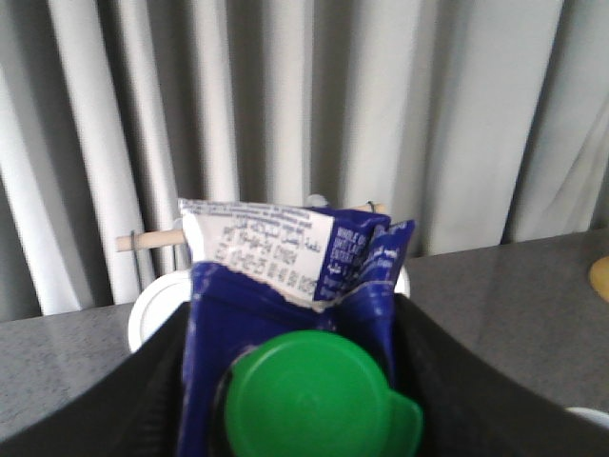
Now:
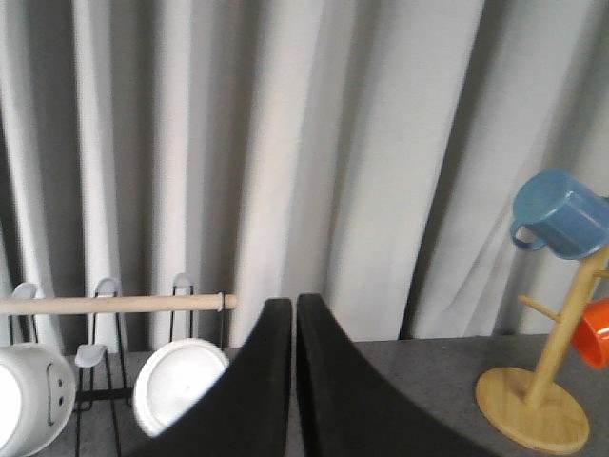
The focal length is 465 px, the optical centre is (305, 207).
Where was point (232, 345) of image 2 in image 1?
hidden
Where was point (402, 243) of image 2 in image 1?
[509, 145]
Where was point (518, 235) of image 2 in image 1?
out of view
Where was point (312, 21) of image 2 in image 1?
out of view
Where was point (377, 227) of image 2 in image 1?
[483, 132]
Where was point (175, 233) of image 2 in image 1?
[297, 160]
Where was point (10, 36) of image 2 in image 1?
out of view
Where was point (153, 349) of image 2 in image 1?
hidden
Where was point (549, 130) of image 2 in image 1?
out of view
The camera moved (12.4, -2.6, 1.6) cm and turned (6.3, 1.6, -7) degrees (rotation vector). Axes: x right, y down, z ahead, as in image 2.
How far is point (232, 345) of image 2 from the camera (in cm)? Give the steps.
Same point in image 1: hidden, so can't triangulate
Depth by eye ≈ 64.1 cm
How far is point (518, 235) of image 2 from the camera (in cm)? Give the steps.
Same point in image 1: out of view, so can't triangulate
Depth by eye ≈ 51.2 cm
